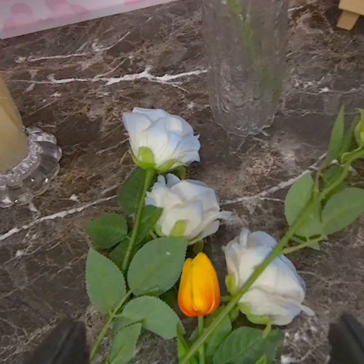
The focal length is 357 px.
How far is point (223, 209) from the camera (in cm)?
36.6
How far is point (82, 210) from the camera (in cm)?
38.1
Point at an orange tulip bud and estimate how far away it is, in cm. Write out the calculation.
Location: (197, 284)
Opposite edges: (179, 285), (218, 285)
Apparent size = 218 - 179 = 39 px
Physical size: about 3.2 cm
Depth = focal length * physical size / apparent size = 357 * 3.2 / 39 = 29.3 cm
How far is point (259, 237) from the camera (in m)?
0.30
